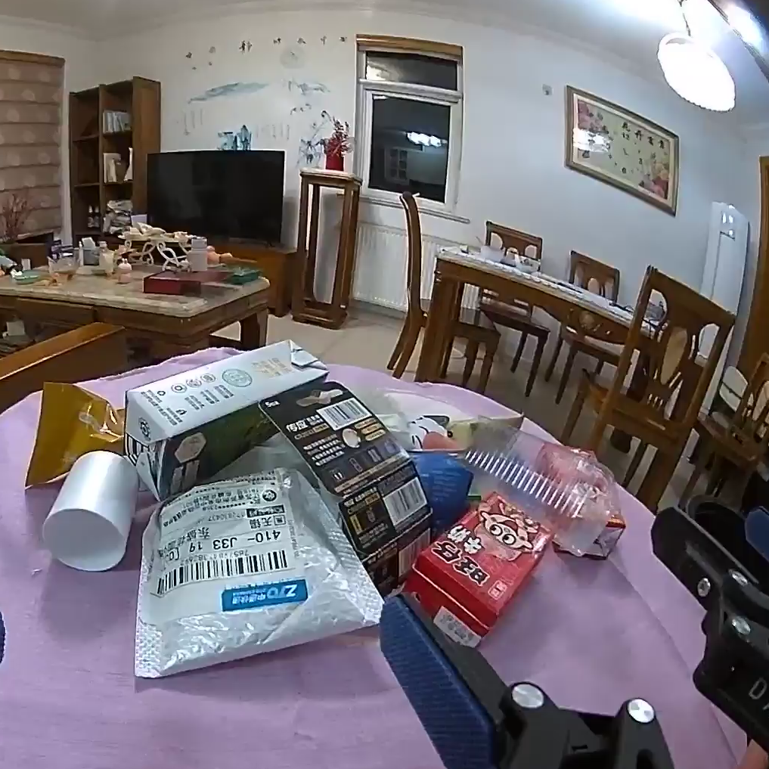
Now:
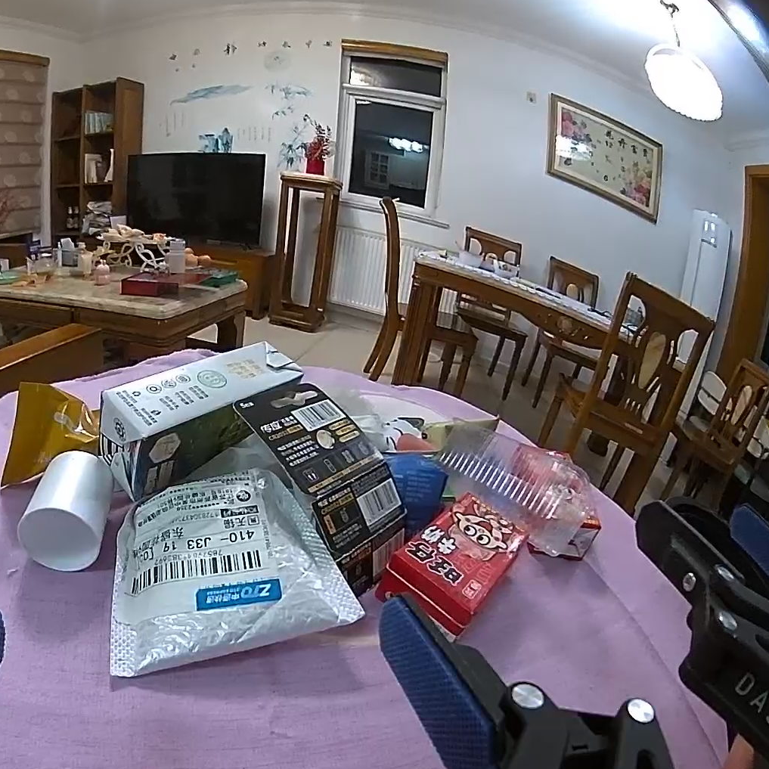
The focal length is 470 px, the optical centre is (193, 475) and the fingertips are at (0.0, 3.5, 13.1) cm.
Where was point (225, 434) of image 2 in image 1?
[250, 433]
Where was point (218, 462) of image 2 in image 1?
[243, 461]
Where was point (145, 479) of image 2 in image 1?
[171, 479]
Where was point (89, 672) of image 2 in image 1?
[112, 673]
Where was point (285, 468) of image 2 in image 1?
[311, 467]
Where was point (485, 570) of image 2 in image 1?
[511, 570]
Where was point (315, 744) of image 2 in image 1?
[337, 746]
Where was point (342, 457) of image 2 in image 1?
[368, 456]
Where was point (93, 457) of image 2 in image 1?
[118, 457]
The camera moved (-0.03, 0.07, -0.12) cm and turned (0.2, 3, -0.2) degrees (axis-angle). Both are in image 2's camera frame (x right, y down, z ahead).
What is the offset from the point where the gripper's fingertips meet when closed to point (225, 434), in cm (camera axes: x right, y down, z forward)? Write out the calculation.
Same point in image 1: (250, 433)
Lens distortion: small
With the camera's turn undone = (250, 433) rotated by (-0.2, -3, 0.2) degrees = (225, 435)
Disparity in y = 435 - 434 = 1 px, too small to triangulate
Depth by eye: about 23.6 cm
Right of the camera = (x - centre x) * depth / focal length = (225 - 193) * 23.6 / 470 = 1.6 cm
Down from the camera = (y - centre y) * depth / focal length = (434 - 475) * 23.6 / 470 = -2.1 cm
From the fingertips = (right, down, depth) - fingertips = (1.6, -2.1, 23.6) - (0.0, 3.5, 13.1) = (1.6, -5.6, 10.5) cm
Between the fingers? no
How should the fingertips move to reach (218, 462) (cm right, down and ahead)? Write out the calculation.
Same point in image 1: (243, 461)
Lens distortion: small
With the camera's turn undone = (243, 461) rotated by (-0.2, -3, 0.2) degrees = (218, 463)
Disparity in y = 463 - 462 = 1 px, too small to triangulate
Depth by eye: about 23.8 cm
Right of the camera = (x - centre x) * depth / focal length = (218 - 193) * 23.8 / 470 = 1.3 cm
Down from the camera = (y - centre y) * depth / focal length = (462 - 475) * 23.8 / 470 = -0.7 cm
From the fingertips = (right, down, depth) - fingertips = (1.3, -0.7, 23.8) - (0.0, 3.5, 13.1) = (1.3, -4.2, 10.7) cm
Between the fingers? no
